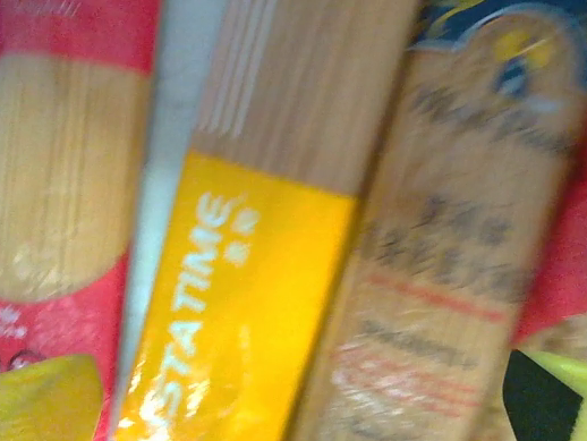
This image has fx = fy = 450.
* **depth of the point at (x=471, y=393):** 6.9 inches
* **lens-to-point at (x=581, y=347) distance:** 6.5 inches
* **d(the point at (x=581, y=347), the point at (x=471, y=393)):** 1.7 inches
